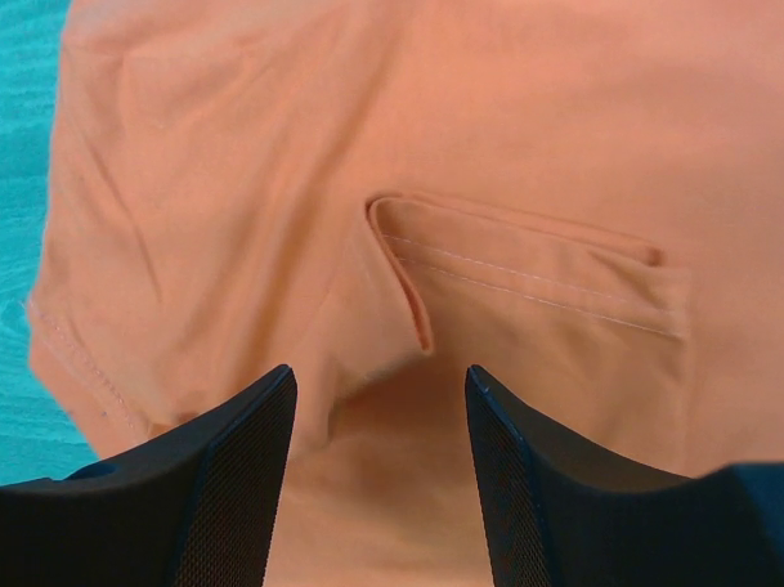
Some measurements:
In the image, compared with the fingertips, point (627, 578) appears lower.
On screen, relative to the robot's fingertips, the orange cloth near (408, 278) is higher.
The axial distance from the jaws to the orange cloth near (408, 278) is 3.3 centimeters.
